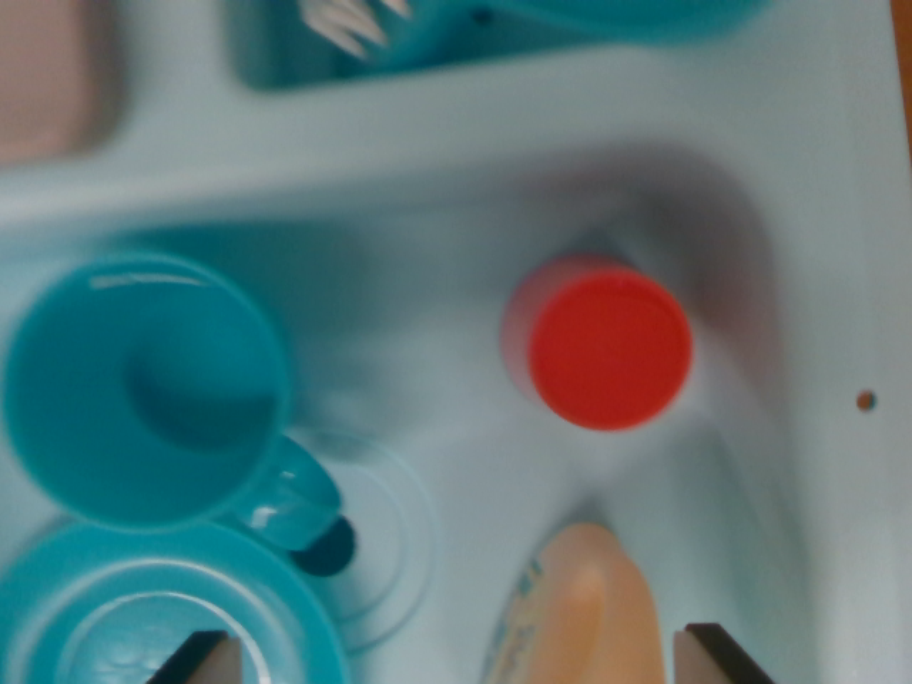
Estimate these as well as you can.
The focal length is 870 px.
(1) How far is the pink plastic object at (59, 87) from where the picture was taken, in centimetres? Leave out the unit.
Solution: 13.7
